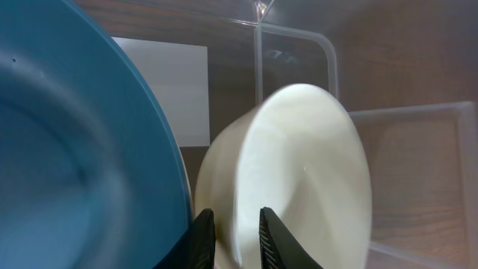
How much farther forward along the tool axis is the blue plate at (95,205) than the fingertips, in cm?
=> approximately 2.5cm
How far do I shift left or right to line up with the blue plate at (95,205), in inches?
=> 2.9in left
